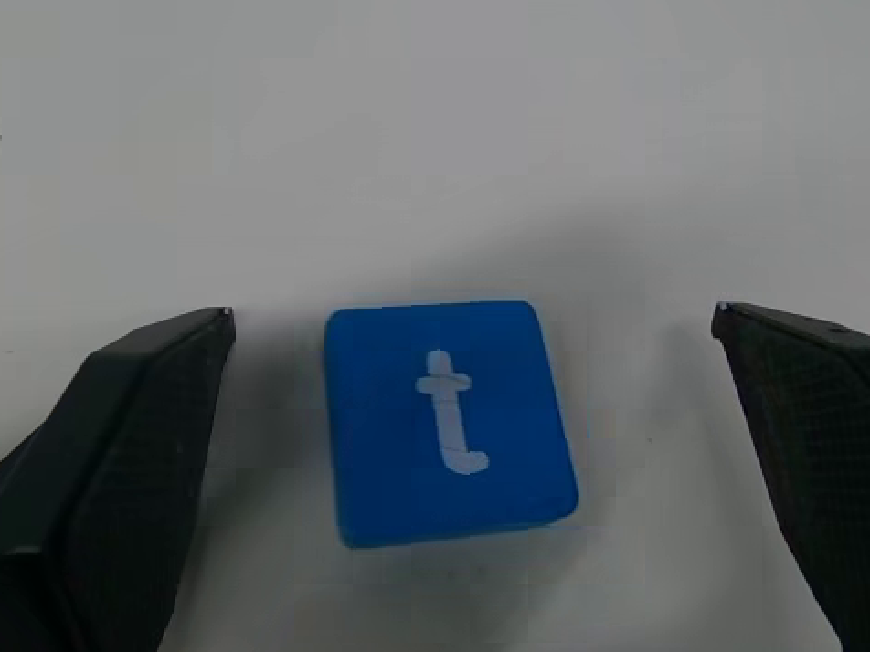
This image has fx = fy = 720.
Prompt: Test: the blue letter block seen at (452, 420) width greater than 0.85 in?
A) Yes
B) No
Response: A) Yes

Prompt: From the camera, how far is the blue letter block seen at (452, 420)?
A) 7.9 in
B) 3.9 in
Response: B) 3.9 in

